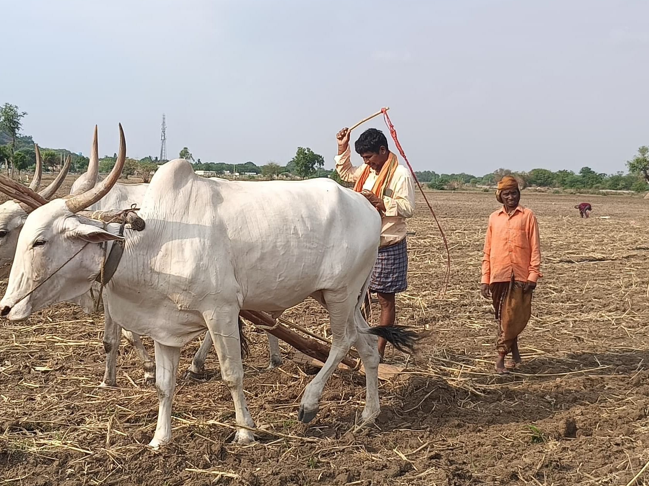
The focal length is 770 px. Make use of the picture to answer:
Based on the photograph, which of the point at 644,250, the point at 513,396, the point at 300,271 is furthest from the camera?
the point at 644,250

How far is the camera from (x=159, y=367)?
185 inches

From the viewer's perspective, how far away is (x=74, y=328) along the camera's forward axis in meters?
7.58

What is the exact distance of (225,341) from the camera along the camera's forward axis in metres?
4.61

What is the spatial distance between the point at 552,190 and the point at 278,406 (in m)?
68.6

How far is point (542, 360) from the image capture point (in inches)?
285

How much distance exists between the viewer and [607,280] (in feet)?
40.3

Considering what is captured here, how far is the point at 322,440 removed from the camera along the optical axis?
4.89 m

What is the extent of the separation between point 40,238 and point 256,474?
1790 mm

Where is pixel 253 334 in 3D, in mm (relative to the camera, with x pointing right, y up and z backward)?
(-749, -958, -7956)

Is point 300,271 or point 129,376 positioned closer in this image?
point 300,271

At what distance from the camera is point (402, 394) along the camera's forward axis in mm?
5972

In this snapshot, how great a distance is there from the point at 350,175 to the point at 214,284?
2.39 m

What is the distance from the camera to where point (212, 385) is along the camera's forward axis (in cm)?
604

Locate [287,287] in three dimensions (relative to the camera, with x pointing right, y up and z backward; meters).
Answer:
(-0.24, -0.29, -4.97)

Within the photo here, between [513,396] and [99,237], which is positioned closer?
[99,237]

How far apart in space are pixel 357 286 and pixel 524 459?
154cm

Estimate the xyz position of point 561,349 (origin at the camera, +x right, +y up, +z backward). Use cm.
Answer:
(229, -104, -768)

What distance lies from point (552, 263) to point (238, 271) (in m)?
10.8

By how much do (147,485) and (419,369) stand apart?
10.3 feet

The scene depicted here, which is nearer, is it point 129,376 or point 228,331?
point 228,331

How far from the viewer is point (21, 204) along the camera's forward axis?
5.82 m

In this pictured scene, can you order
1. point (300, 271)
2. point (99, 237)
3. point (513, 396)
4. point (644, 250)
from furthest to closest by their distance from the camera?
point (644, 250) → point (513, 396) → point (300, 271) → point (99, 237)
